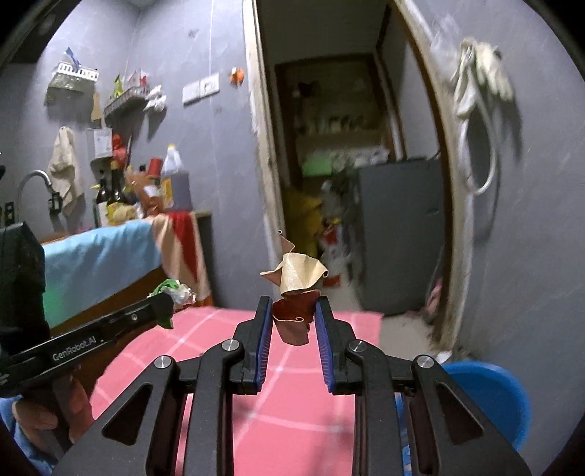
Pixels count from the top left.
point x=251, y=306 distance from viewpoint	87 centimeters.
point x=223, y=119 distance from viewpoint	72 centimeters.
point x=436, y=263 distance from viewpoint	104 centimeters.
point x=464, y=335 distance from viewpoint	72 centimeters.
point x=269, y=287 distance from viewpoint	84 centimeters.
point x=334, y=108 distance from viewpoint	178 centimeters.
